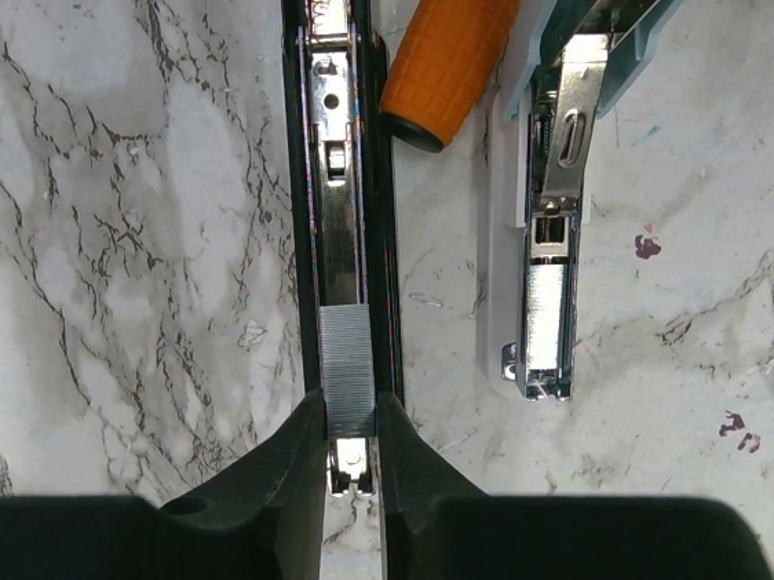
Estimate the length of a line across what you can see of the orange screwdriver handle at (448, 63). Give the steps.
True size ≈ 2.7 cm
Edges: (400, 42), (488, 82)
Apparent size = sqrt((488 - 400)^2 + (82 - 42)^2) = 97 px
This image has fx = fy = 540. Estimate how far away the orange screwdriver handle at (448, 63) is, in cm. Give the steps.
Distance from the camera = focal length * true size / apparent size = 540 * 2.7 / 97 = 15.0 cm
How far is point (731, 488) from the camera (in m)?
0.211
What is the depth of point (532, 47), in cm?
12.0
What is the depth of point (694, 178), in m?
0.177
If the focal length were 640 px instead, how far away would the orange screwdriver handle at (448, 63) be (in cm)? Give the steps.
Distance from the camera = focal length * true size / apparent size = 640 * 2.7 / 97 = 17.8 cm
